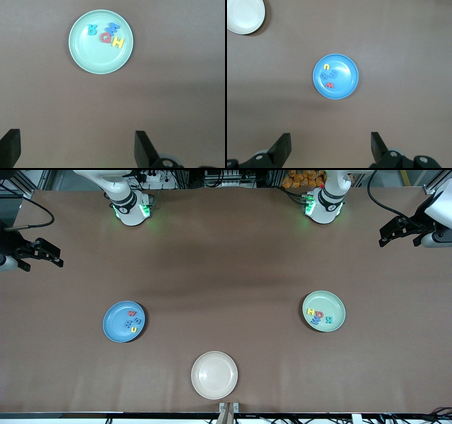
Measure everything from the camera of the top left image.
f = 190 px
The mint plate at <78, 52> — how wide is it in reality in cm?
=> 20.2
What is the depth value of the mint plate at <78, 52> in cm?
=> 62.7
